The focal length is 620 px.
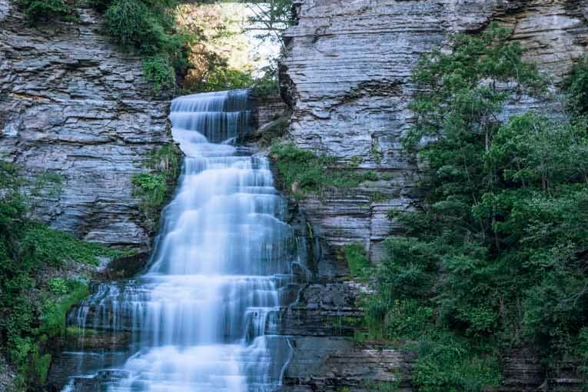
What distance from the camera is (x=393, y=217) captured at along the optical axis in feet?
72.0

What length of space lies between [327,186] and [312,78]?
5433 mm

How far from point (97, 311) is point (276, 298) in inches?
217

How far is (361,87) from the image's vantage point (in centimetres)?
2636

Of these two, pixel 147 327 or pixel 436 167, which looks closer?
pixel 147 327

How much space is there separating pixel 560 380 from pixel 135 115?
1863cm

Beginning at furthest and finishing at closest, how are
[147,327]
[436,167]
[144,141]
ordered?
1. [144,141]
2. [436,167]
3. [147,327]

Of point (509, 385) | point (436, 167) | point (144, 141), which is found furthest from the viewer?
point (144, 141)

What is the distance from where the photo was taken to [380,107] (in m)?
26.1

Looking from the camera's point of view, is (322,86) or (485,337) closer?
(485,337)

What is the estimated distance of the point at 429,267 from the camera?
1929cm

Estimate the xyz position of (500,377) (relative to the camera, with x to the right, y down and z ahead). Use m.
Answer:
(5.05, 4.52, 15.58)

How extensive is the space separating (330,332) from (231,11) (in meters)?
26.5

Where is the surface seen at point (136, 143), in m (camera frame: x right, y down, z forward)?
(-6.55, -2.16, 25.23)

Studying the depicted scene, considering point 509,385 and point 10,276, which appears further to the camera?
point 10,276

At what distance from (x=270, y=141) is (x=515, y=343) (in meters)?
14.4

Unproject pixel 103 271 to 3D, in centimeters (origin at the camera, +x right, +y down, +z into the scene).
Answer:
(-693, 275, 2162)

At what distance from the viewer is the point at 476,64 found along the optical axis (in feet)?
75.3

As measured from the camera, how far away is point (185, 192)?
23995 mm

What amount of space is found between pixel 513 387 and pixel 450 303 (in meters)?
2.85

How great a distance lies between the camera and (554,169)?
712 inches

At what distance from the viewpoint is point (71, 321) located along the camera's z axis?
711 inches

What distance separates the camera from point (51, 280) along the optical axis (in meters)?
20.2
